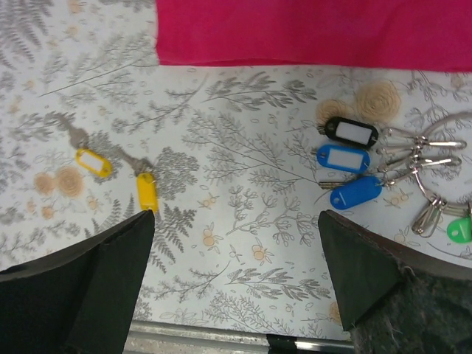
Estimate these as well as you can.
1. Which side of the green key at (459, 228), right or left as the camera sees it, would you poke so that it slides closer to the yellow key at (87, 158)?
Right.
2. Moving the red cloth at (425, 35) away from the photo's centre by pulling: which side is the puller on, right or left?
Right.
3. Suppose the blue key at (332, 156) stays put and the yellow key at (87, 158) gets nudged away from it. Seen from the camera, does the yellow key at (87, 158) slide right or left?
Left.
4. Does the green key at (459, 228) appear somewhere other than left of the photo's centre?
Yes.
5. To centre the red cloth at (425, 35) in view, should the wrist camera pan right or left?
Right.
